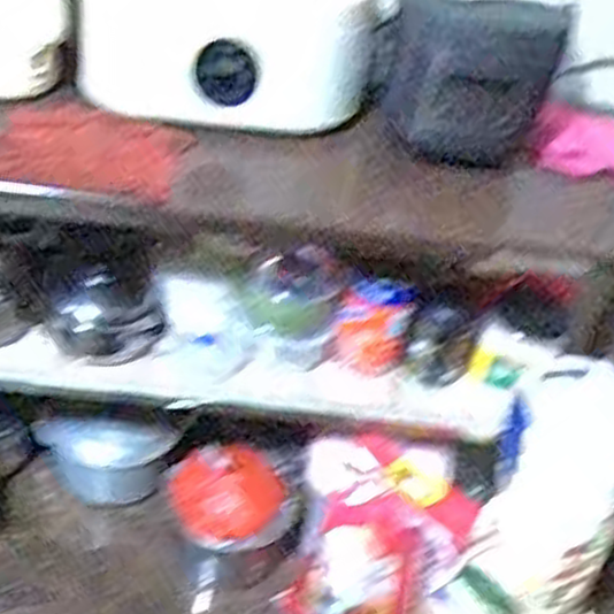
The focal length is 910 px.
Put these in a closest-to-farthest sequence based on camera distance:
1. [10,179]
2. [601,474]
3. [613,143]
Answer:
[10,179] < [601,474] < [613,143]

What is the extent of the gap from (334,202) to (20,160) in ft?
1.567

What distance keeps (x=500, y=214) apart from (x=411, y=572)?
609 mm

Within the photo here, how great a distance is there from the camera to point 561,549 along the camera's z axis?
136.4 centimetres

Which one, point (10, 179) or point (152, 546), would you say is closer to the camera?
point (10, 179)

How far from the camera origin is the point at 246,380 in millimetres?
1599

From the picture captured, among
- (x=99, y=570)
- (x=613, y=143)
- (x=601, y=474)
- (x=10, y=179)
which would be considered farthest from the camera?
(x=99, y=570)

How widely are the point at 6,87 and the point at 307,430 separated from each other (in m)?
0.781

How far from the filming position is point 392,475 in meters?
1.567

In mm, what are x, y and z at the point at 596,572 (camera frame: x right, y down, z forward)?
(442, 410, 1415)

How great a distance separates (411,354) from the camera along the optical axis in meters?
1.597

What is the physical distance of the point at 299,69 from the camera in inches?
70.74

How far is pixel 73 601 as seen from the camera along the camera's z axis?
1.646 metres

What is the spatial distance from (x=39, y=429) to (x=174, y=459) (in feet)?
0.889

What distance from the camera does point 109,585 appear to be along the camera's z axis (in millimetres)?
1685

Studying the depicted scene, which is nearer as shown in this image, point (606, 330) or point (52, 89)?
point (52, 89)

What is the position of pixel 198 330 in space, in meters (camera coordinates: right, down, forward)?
(-0.186, 0.041, 1.543)

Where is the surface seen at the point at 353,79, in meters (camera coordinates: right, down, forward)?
(0.067, -0.349, 1.492)

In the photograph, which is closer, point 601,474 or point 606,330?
point 601,474

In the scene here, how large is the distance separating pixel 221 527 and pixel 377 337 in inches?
17.96

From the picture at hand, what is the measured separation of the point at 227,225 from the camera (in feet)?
4.681

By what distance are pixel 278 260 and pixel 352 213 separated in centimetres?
14.0

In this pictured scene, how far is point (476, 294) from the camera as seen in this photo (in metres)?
1.551
